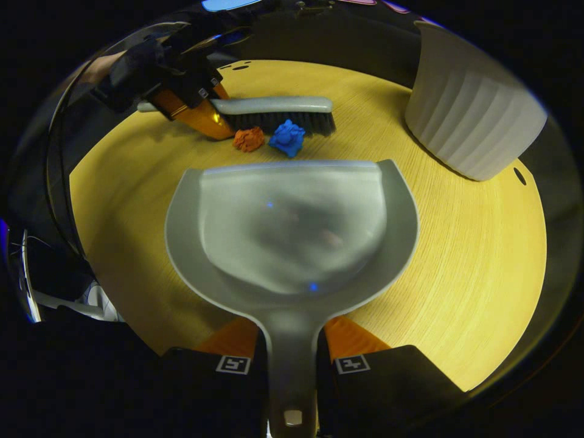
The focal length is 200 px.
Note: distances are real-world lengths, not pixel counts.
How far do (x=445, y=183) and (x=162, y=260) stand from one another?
350 mm

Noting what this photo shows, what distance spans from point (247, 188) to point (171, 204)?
0.250ft

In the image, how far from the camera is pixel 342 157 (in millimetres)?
209

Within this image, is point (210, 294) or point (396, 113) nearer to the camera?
point (210, 294)

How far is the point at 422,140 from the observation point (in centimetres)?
20.6

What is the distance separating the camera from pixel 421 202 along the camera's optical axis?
0.179m

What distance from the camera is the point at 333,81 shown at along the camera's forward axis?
0.315 meters

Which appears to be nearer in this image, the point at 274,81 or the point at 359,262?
the point at 359,262

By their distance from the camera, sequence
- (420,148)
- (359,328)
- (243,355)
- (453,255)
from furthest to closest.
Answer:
(420,148) → (453,255) → (359,328) → (243,355)

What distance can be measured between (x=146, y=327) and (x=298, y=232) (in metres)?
0.211

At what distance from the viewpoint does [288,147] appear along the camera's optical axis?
0.206m

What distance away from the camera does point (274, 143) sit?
0.208m

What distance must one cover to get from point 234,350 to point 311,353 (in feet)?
0.137

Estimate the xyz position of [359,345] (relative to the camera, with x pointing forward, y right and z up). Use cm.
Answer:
(8.0, 3.7, -7.8)

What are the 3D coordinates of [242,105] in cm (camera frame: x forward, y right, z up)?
(18.4, -5.7, 15.0)

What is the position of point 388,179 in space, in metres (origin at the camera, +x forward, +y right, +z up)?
(0.165, 0.091, 0.043)

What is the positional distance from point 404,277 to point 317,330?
3.95 inches

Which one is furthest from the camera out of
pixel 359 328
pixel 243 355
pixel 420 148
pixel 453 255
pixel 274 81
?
pixel 274 81

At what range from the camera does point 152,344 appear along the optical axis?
128 mm

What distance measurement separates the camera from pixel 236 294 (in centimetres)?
13.8

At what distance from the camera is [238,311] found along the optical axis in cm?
11.0

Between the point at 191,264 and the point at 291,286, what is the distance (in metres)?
0.084

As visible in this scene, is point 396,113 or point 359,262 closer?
point 359,262
